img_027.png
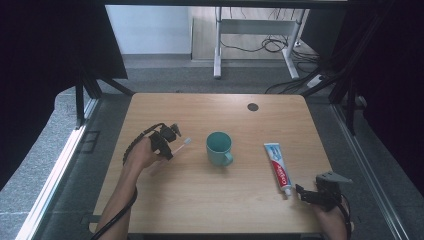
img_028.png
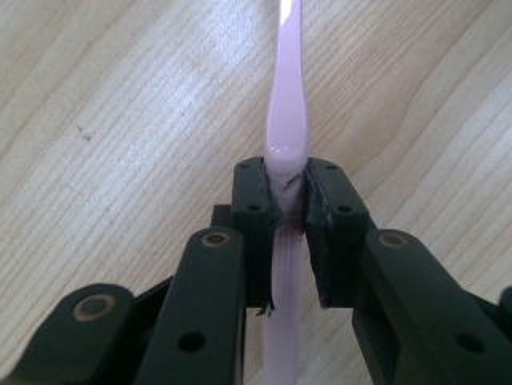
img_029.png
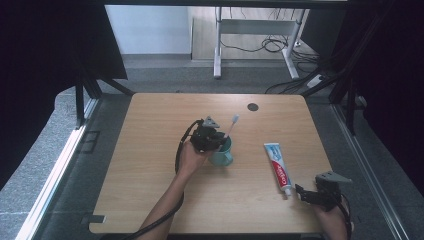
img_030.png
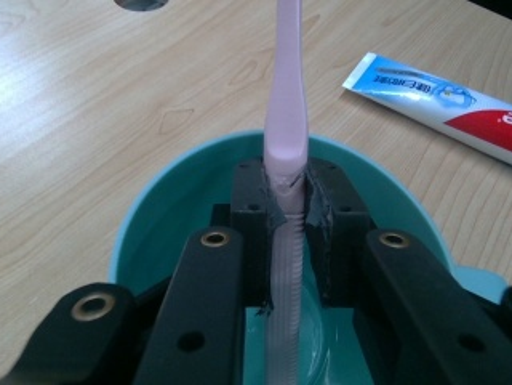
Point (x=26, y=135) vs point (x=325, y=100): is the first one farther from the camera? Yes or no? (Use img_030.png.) No.
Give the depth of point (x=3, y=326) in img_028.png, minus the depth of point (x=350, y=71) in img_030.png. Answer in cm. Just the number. -14.2
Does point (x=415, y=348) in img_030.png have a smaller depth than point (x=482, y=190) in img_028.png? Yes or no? Yes.
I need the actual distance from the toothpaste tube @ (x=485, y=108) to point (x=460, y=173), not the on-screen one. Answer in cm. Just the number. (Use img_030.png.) 4.8
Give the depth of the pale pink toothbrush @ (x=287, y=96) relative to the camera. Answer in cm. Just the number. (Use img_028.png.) 9.3
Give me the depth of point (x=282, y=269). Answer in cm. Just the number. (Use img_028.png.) 10.4
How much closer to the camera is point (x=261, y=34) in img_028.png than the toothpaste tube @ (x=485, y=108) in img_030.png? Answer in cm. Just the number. 11.3
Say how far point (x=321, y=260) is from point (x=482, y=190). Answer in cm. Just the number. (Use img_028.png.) 9.1
